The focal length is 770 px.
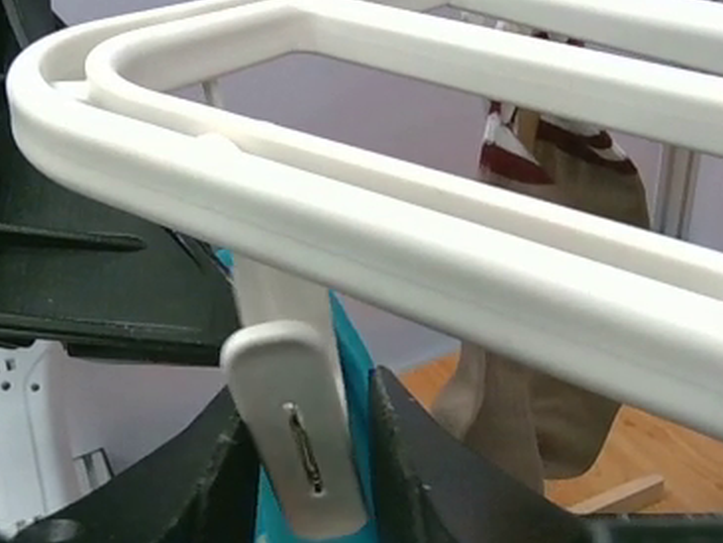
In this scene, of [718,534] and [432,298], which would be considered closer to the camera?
[718,534]

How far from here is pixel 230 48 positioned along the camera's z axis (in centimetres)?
16.0

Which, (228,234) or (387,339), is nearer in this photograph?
(228,234)

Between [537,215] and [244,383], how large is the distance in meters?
0.048

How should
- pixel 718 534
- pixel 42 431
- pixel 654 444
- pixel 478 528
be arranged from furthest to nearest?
pixel 654 444 > pixel 42 431 > pixel 478 528 > pixel 718 534

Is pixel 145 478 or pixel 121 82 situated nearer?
pixel 145 478

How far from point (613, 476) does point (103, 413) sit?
1.549 ft

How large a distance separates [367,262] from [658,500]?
624 mm

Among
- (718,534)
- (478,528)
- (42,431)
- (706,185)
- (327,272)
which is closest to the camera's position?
(718,534)

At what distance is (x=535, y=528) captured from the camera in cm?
7.4

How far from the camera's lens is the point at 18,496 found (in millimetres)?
453

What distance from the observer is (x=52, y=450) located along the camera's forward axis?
46.7 centimetres

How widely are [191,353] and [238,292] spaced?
0.071 m

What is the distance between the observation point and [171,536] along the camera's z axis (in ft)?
0.238

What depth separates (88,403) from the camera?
721 mm

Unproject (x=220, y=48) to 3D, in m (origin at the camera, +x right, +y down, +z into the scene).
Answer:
(-0.029, -0.046, 0.157)

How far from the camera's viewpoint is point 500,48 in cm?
17.2

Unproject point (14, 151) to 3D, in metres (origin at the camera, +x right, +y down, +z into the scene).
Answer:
(-0.088, -0.030, 0.190)

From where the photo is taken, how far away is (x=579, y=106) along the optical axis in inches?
6.66

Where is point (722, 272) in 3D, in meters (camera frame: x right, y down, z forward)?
(0.039, 0.000, 0.086)

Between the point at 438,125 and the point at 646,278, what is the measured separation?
0.702 meters

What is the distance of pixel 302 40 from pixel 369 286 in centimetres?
10.9

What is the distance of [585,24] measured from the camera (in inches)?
9.08
